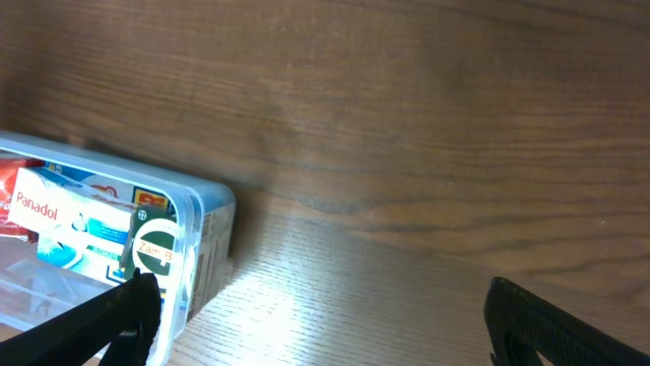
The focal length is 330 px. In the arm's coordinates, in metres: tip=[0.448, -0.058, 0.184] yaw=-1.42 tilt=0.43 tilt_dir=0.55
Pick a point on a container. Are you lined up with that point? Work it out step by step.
Container: at (44, 290)
Spot straight below the gripper: (361, 213)
Offset right in the image ≈ -0.308 m
Offset up in the image ≈ -0.082 m
Image right, in the arm's axes = (cos(yaw), sin(yaw)) = (cos(-1.42), sin(-1.42)) = (0.150, -0.989)
Image up, in the arm's axes = (-sin(yaw), cos(yaw)) = (0.989, 0.150)
Move = offset right × image right + offset up × image up = -0.308 × (0.150, -0.989) + (-0.082) × (0.989, 0.150) = (-0.127, 0.292) m
Target = tip + move = (0.448, -0.058) + (-0.127, 0.292) = (0.321, 0.234) m
Distance to move = √((-0.127)² + 0.292²) = 0.318 m
Lined up (within 0.02 m)? 0.318 ≥ 0.02, so no
